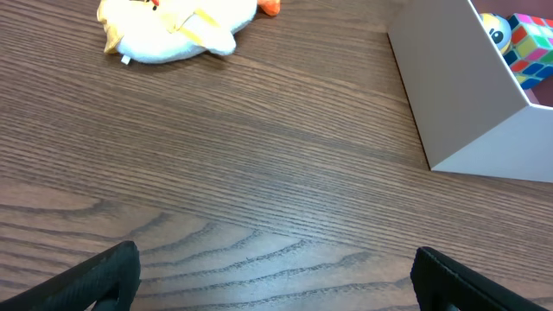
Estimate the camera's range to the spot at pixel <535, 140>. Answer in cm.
Estimated at 21.0 centimeters.
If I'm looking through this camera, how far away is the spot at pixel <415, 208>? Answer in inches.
Close to 8.7 inches.
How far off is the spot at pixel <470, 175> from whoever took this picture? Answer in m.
The depth is 0.252 meters.
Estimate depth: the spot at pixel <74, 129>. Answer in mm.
I'd estimate 192 millimeters.
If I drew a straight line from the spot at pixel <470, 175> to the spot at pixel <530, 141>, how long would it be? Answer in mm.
I get 53 millimeters.
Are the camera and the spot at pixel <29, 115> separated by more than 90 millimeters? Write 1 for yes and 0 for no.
1
